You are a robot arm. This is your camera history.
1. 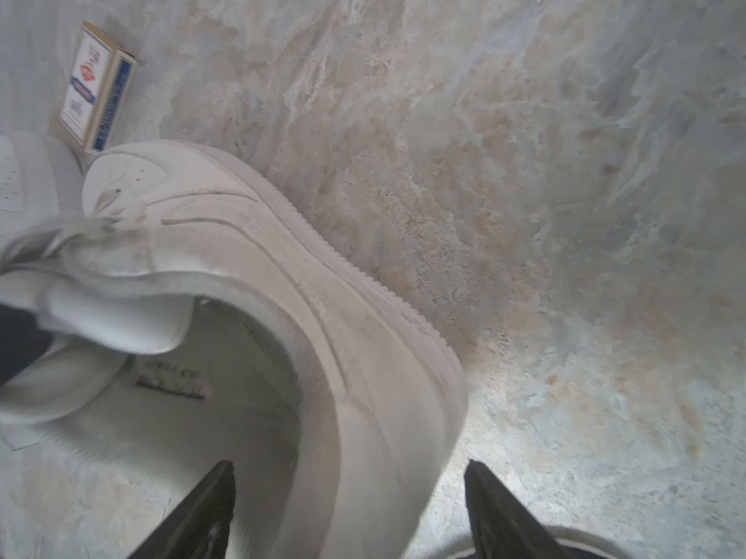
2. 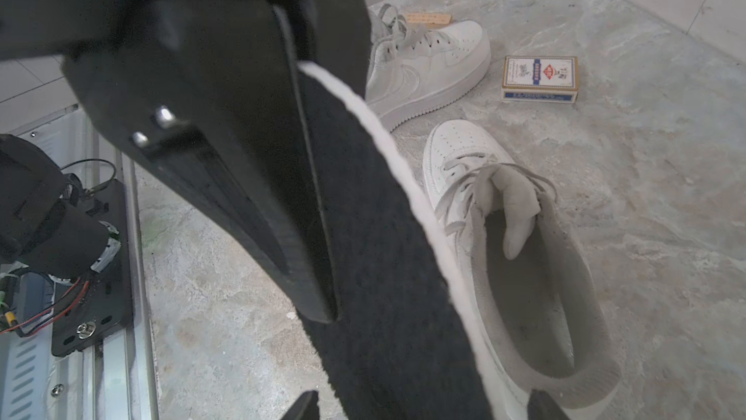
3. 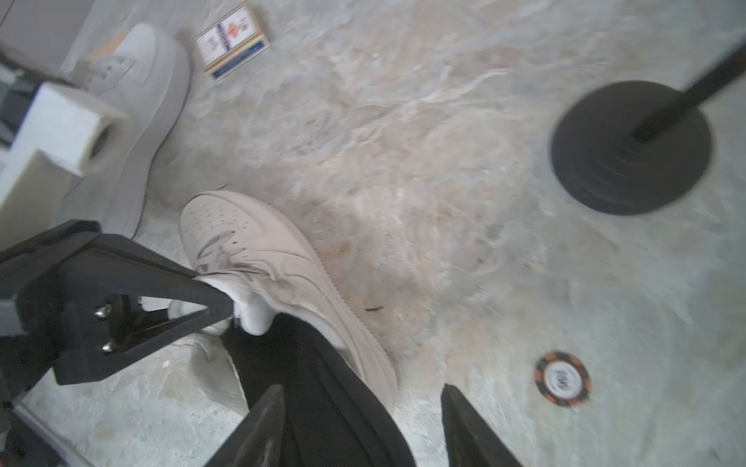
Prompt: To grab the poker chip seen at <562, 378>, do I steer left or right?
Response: right

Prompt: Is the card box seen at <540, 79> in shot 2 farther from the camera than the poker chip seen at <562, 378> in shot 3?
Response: yes

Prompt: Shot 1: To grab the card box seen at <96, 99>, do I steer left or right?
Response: left

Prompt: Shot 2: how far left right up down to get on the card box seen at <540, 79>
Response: 14.5 centimetres to the right, 3.3 centimetres up

